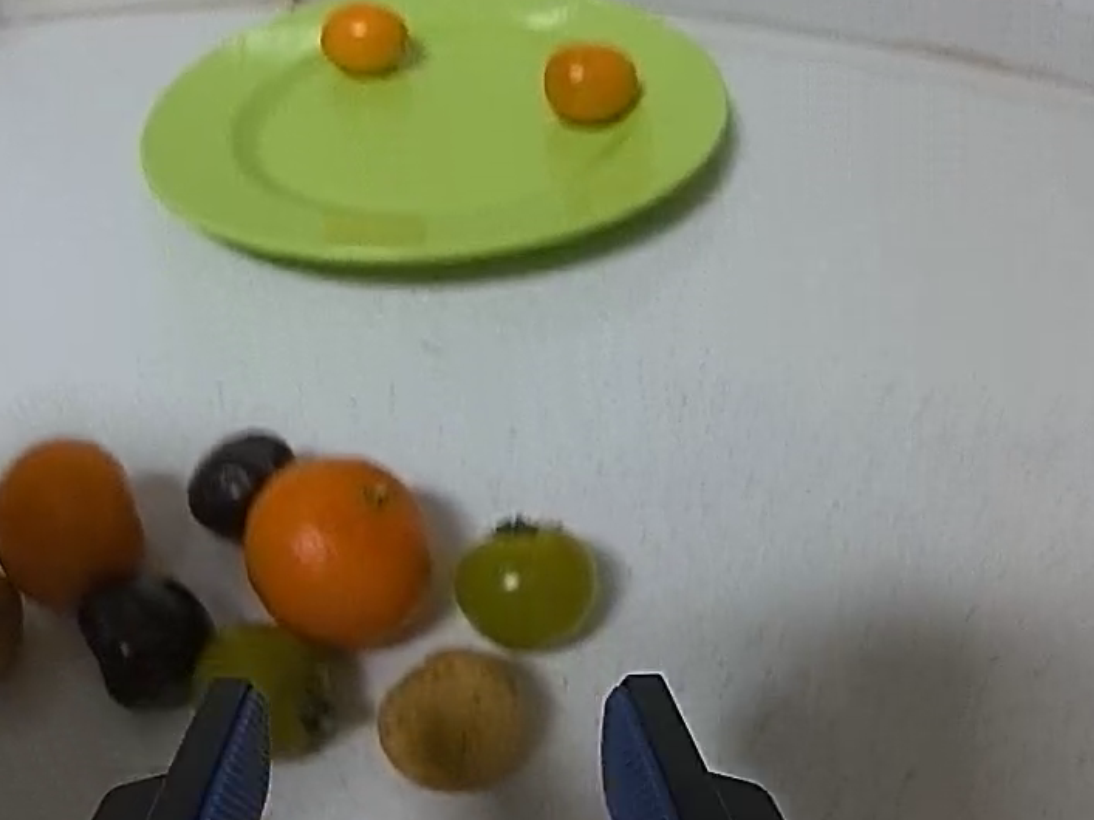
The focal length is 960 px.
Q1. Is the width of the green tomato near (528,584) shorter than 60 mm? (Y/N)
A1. Y

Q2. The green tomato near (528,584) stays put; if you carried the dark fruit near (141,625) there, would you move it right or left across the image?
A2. right

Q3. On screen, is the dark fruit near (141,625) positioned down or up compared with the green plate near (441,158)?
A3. down

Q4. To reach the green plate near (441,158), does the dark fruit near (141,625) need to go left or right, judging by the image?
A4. right

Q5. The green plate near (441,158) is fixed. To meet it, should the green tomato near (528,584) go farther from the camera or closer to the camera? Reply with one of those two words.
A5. farther

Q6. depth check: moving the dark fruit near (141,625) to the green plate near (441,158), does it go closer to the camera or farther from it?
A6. farther

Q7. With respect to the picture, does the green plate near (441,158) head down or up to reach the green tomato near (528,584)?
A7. down

